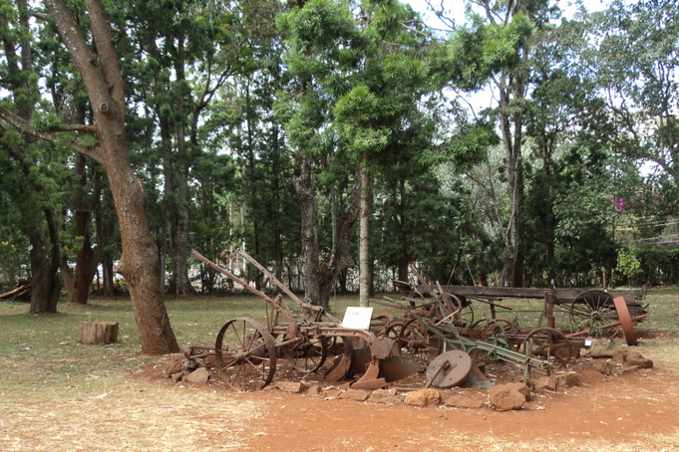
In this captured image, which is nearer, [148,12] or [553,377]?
[553,377]

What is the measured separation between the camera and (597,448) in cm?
436

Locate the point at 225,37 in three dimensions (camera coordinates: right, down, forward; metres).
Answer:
(-3.83, -6.37, 19.22)

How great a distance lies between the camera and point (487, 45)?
844cm

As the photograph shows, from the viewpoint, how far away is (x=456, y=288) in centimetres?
999

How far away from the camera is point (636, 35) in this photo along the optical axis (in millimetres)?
16928

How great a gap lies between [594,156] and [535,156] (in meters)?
2.65

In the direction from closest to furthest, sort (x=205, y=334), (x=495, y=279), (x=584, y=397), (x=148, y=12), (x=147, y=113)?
1. (x=584, y=397)
2. (x=205, y=334)
3. (x=148, y=12)
4. (x=147, y=113)
5. (x=495, y=279)

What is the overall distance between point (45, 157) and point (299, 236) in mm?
10946

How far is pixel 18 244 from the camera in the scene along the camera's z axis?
15.4 metres

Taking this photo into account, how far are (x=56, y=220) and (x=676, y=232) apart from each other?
27580mm

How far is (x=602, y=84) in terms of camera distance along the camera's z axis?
1768 centimetres

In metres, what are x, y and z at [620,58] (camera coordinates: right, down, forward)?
(8.43, -5.03, 17.00)

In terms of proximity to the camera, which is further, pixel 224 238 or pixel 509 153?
pixel 224 238

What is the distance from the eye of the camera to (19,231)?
1603 centimetres

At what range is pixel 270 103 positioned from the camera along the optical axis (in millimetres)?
23292

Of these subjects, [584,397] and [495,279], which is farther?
[495,279]

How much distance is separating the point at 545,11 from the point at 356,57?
48.1 feet

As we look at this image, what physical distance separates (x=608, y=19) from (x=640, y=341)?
1129 cm

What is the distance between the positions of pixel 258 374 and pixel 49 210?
31.7ft

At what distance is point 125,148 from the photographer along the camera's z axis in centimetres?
930

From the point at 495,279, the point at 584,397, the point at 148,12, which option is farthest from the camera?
the point at 495,279

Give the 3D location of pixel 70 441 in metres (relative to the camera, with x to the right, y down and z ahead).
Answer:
(-2.11, 1.70, 4.45)
